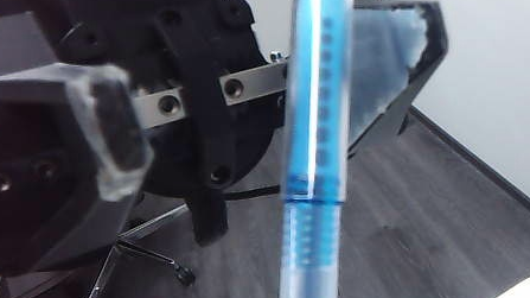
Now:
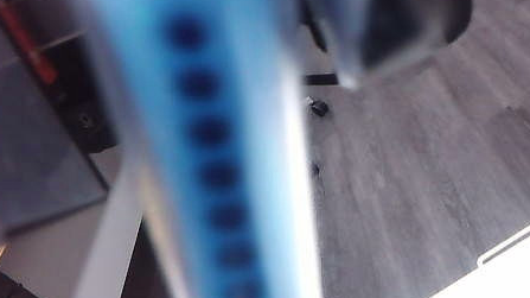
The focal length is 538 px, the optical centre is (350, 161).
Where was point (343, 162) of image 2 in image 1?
[222, 271]
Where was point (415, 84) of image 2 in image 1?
hidden
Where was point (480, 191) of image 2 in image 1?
out of view
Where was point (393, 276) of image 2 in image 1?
out of view
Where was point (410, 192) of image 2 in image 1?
out of view
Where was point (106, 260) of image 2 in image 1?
out of view
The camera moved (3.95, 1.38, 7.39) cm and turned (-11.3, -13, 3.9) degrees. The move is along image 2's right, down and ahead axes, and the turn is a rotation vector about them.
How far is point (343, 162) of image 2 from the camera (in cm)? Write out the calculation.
Match in image 1: (222, 271)
Lens distortion: small
With the camera's turn undone = (222, 271) rotated by (11.3, 13, -3.9) degrees = (352, 166)
Parallax in x = 352 - 343 = 9 px, too small to triangulate
Depth ≈ 228.5 cm
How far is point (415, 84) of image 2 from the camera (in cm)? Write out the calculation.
Match in image 1: hidden, so can't triangulate
Depth ≈ 233.0 cm
